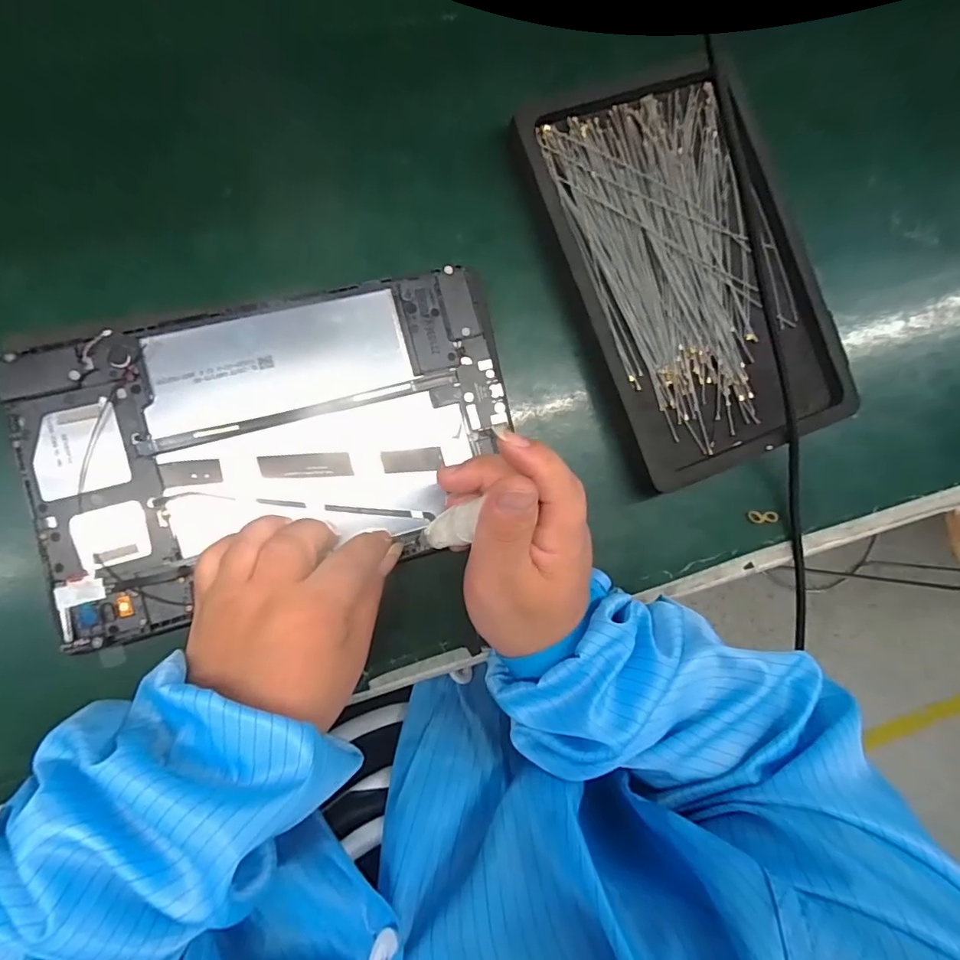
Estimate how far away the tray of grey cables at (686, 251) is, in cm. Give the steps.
Edge pixels: (612, 84), (757, 457)
Actual span ≈ 25.4 cm
Span in pixels = sqrt((757 - 612)^2 + (457 - 84)^2) = 400 px
Focal length ≈ 510 px
Distance from the camera = focal length * actual span / span in pixels = 510 * 25.4 / 400 = 32.4 cm
